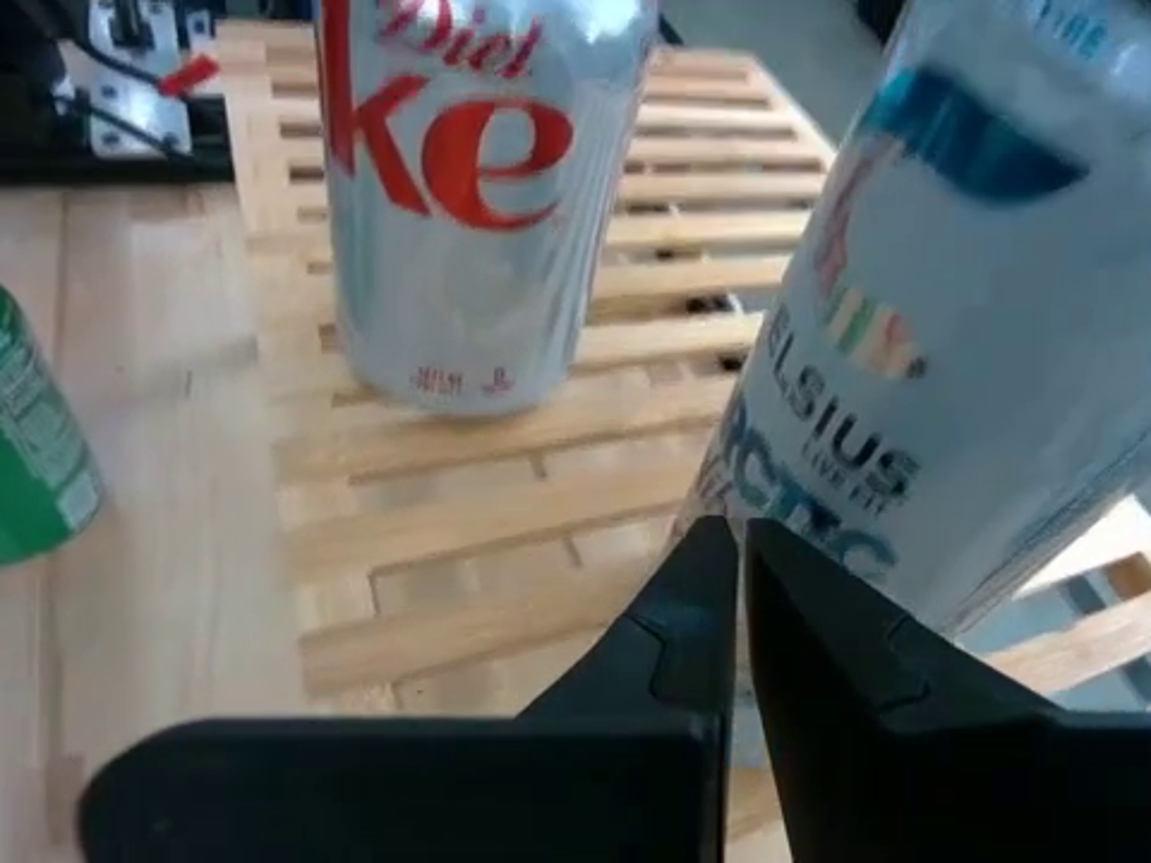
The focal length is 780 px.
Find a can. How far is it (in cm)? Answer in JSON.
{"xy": [480, 87], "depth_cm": 13.4}
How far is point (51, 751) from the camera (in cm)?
27.9
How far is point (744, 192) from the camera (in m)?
0.324
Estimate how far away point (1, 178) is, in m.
0.441
